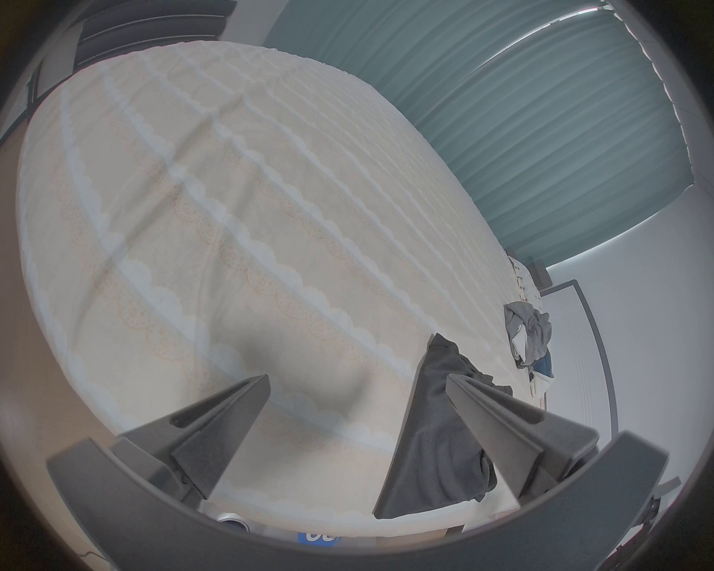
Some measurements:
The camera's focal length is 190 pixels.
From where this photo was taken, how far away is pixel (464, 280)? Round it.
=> Approx. 15 inches
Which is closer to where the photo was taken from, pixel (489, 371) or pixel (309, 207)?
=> Pixel (309, 207)
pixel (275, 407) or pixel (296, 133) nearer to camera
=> Pixel (275, 407)
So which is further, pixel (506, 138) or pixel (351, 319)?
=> Pixel (506, 138)
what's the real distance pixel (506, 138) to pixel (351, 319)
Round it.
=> Approx. 66 inches
